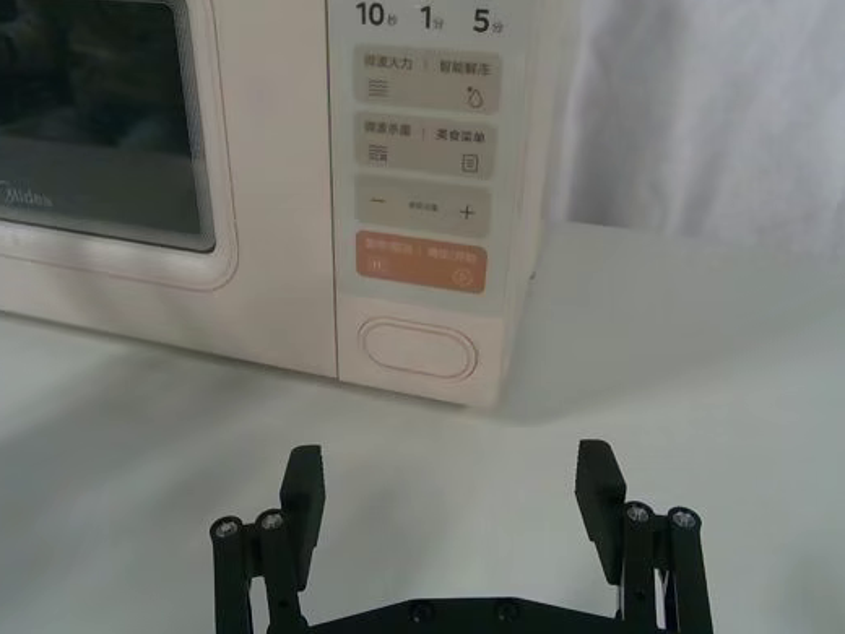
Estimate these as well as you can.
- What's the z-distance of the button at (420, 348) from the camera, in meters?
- 0.303 meters
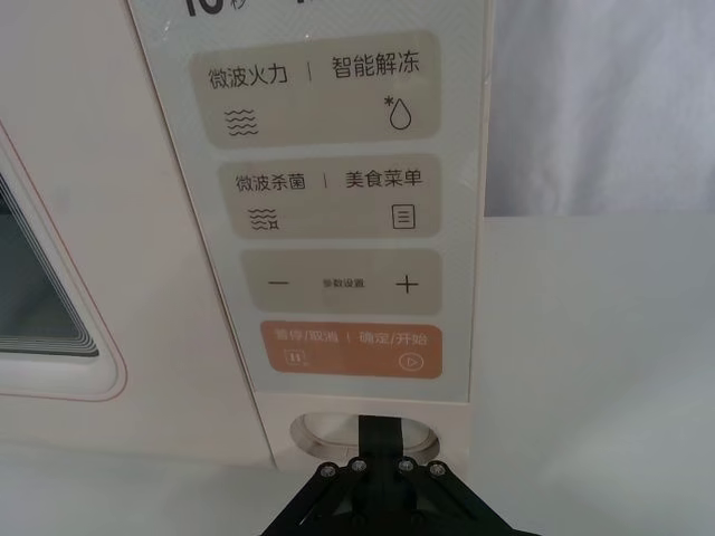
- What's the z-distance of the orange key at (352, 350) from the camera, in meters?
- 0.144 meters
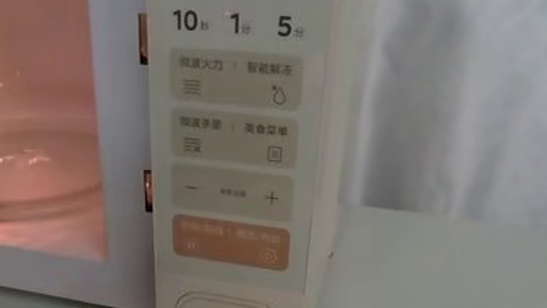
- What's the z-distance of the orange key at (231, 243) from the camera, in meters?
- 0.281 meters
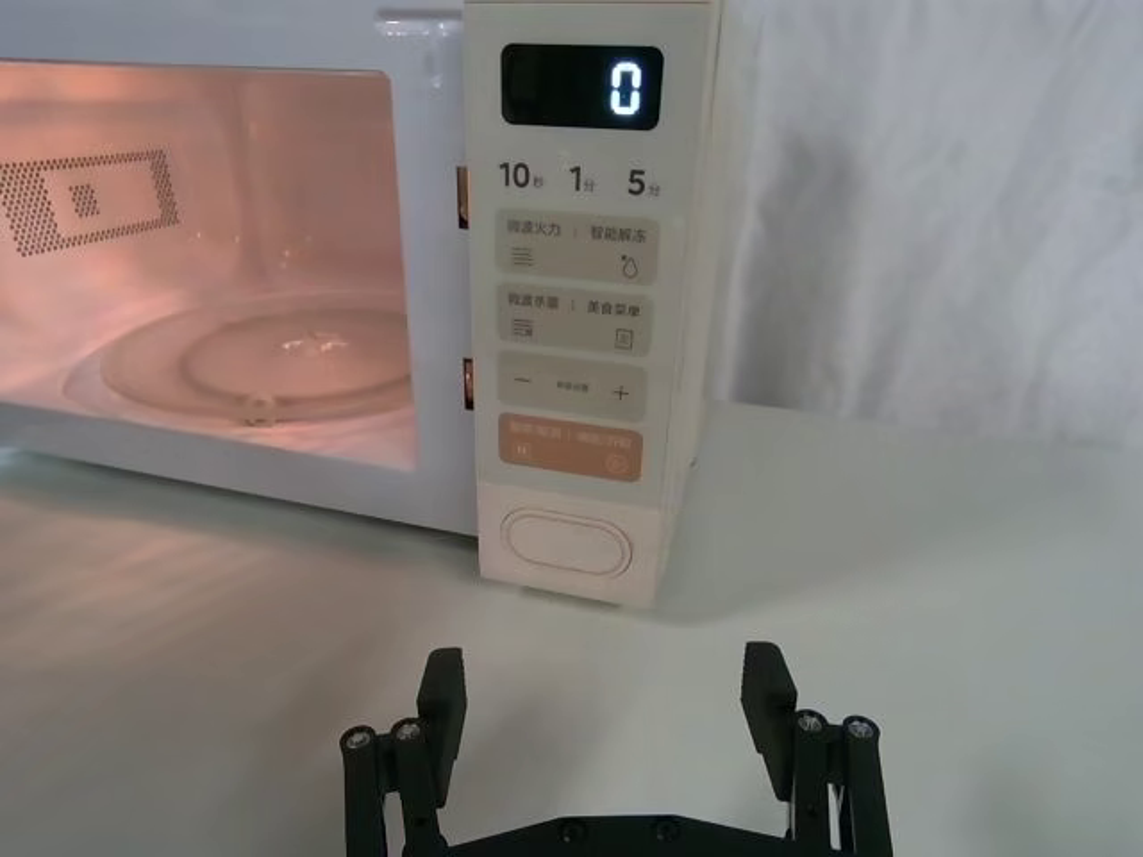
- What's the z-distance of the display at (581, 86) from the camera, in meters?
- 0.224 meters
